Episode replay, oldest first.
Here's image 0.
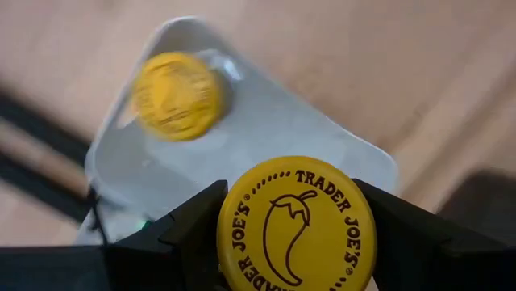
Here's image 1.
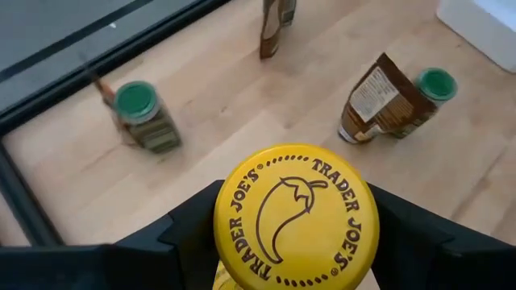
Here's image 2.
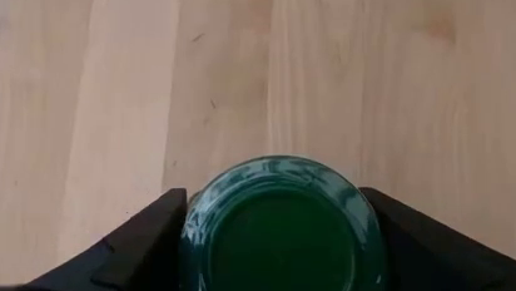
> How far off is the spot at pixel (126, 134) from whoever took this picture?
approximately 19.4cm
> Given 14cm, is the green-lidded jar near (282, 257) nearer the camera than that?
yep
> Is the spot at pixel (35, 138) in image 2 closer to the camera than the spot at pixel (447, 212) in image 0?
yep
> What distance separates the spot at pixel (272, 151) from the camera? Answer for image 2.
approximately 19.4cm
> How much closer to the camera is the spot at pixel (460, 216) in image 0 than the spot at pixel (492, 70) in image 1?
18.1cm
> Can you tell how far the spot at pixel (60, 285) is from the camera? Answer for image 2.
approximately 5.7cm
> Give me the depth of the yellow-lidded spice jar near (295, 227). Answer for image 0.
approximately 7.5cm
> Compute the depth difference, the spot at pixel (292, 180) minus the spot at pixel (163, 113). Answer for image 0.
approximately -6.2cm
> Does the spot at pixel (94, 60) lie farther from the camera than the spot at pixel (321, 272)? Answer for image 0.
yep
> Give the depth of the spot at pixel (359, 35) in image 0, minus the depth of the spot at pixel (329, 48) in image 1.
-19.8cm
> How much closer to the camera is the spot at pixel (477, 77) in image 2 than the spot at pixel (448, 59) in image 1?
24.2cm
